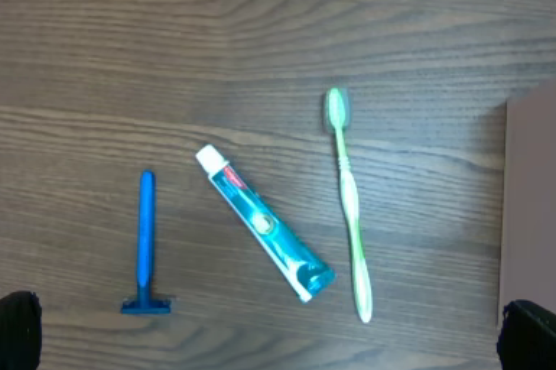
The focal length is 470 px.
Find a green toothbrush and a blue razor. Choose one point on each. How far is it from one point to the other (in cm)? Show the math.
Green toothbrush: at (335, 99), depth: about 37.6 cm
Blue razor: at (143, 305), depth: about 36.9 cm
Difference in the image plane: about 22.3 cm
Depth difference = 37.6 - 36.9 = 0.7 cm
Distance = sqrt(difference in the image plane^2 + depth difference^2) = sqrt(22.3^2 + 0.7^2) = 22.3 cm
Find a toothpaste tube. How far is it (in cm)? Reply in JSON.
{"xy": [306, 272], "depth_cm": 36.9}
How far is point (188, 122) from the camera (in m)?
0.399
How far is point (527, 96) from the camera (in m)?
0.349
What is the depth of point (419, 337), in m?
0.369
